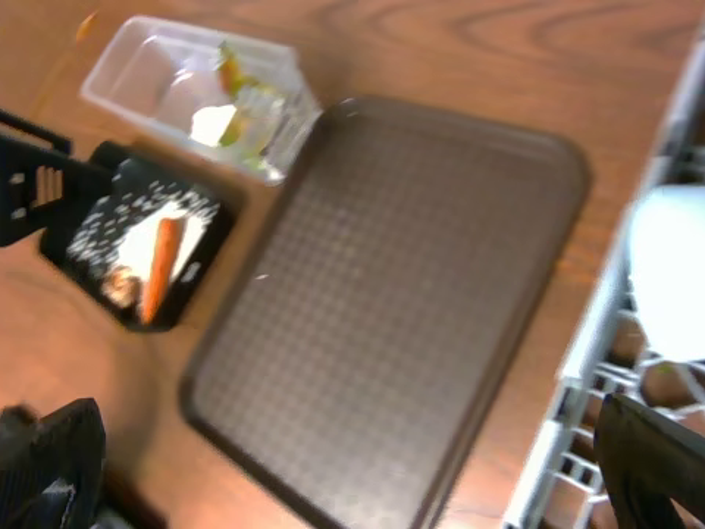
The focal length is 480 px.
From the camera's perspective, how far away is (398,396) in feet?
1.410

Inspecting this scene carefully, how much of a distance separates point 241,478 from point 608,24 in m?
0.574

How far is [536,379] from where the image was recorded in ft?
1.279

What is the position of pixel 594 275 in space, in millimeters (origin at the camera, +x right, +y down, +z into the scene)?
(203, 9, 398)

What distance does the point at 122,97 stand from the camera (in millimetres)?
658

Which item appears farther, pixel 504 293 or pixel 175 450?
pixel 175 450

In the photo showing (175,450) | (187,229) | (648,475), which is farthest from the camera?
(187,229)

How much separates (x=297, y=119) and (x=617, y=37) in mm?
331

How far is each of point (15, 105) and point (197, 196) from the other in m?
0.491

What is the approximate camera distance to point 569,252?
0.412 meters

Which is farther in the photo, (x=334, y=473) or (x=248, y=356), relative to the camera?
(x=248, y=356)

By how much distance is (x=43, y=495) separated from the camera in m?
0.077

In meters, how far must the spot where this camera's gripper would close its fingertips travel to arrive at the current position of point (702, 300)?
0.261

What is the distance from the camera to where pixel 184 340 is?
54.8 cm

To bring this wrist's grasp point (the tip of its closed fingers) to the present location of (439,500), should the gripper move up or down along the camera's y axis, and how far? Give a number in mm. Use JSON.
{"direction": "down", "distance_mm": 156}

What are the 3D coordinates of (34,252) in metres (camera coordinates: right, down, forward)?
(-0.481, -0.019, 0.718)

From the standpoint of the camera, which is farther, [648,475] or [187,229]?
[187,229]

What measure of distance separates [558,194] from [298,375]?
300mm

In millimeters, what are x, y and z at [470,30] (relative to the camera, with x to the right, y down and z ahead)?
(132, -262, 529)

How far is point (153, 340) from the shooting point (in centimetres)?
56.6

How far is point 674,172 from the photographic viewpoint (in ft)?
1.188

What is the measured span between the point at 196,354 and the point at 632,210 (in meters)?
0.443

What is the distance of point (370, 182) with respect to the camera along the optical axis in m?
0.515

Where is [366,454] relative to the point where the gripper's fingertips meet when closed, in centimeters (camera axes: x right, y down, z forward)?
(1.2, 13.5, 32.9)

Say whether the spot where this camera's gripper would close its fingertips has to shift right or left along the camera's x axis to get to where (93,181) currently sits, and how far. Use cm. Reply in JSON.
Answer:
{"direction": "left", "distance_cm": 16.9}

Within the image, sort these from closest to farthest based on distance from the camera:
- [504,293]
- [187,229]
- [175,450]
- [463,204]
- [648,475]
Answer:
[648,475] → [504,293] → [463,204] → [175,450] → [187,229]

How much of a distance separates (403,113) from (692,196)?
30.9cm
